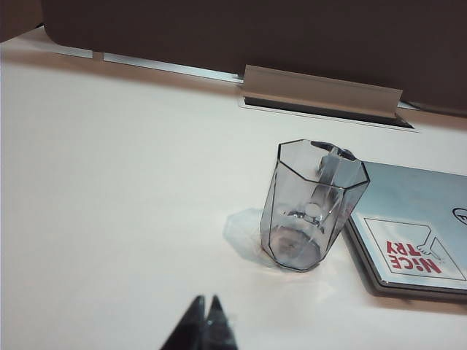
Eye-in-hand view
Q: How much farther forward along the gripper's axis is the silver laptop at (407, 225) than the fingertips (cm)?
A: 23.1 centimeters
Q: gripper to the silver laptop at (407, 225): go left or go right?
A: Right
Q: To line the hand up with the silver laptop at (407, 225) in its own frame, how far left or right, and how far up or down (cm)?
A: Right by 19.2 centimeters, then down by 14.6 centimeters
